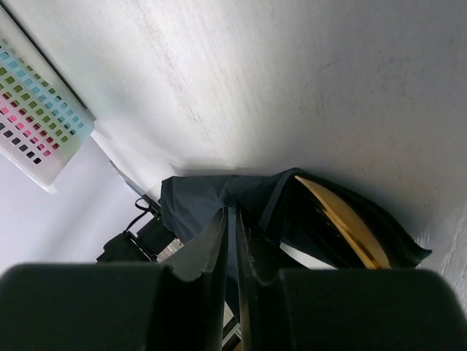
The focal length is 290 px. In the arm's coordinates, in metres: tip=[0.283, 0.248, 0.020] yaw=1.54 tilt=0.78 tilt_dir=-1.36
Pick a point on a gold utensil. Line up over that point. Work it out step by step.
Gold utensil: pixel (343, 220)
Spot straight below the gripper: (231, 212)
Offset right in the picture ≈ 0.043 m
Offset up in the picture ≈ 0.061 m, after correcting for the viewing angle (in raw pixels, the point is below the landing spot)
Picture right, in the arm's axes = (cos(yaw), sin(yaw)) = (cos(1.54), sin(1.54)) = (0.031, 1.000)
Picture up, in the arm's axes = (-sin(yaw), cos(yaw)) = (-1.000, 0.031)
Move = offset right × picture right + offset up × picture up = 0.043 × (0.031, 1.000) + 0.061 × (-1.000, 0.031) = (-0.060, 0.045) m
New position = tip + move = (0.283, 0.248) + (-0.060, 0.045) = (0.223, 0.293) m
Length of the move = √((-0.060)² + 0.045²) = 0.075 m
Lined up before the move (within 0.02 m)? 0.075 ≥ 0.02, so no
